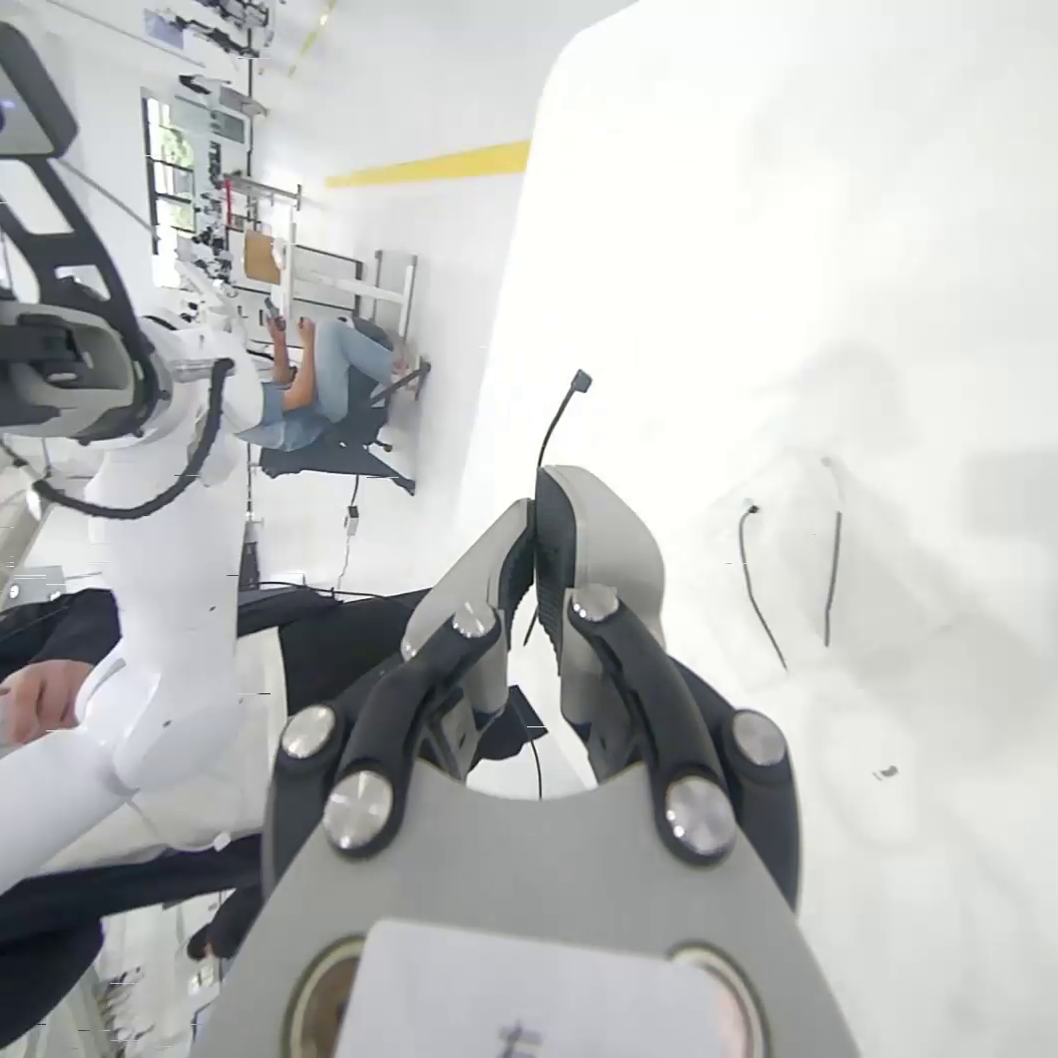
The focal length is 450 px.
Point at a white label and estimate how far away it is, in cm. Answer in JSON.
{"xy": [435, 990], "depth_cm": 4.6}
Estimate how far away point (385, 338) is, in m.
2.732
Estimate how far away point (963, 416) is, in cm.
18.9
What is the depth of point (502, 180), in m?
1.803
